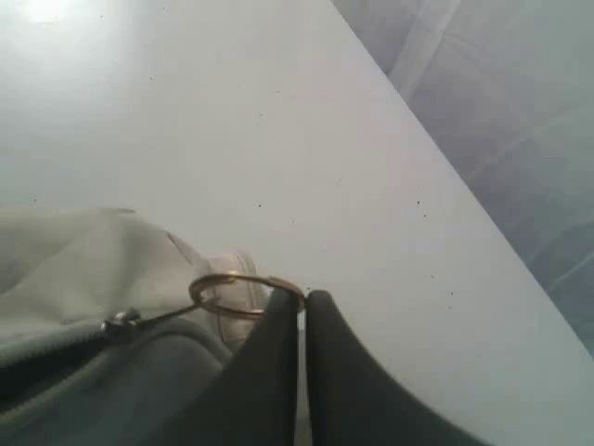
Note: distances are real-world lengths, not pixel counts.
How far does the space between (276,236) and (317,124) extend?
0.540ft

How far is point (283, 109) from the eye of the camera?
1.680ft

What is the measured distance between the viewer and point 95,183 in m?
0.392

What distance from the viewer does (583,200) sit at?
0.461 metres

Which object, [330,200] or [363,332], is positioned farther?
[330,200]

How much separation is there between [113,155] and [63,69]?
0.126m

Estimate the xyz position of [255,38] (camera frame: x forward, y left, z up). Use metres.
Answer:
(0.581, 0.050, 0.209)

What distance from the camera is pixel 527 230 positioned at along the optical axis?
51.8 centimetres

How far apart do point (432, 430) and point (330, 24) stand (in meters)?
0.648

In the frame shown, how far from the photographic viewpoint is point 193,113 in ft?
1.551

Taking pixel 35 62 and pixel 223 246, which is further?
pixel 35 62

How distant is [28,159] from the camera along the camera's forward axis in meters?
0.391

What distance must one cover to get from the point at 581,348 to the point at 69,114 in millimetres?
512

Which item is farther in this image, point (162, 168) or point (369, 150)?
point (369, 150)

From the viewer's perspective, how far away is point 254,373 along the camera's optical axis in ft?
0.261

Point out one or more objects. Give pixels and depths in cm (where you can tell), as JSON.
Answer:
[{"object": "metal ring", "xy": [236, 290]}, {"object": "table", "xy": [277, 139], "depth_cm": 48.0}]

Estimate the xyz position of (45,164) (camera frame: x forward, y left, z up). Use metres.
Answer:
(0.392, 0.212, 0.033)

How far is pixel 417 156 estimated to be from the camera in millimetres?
517
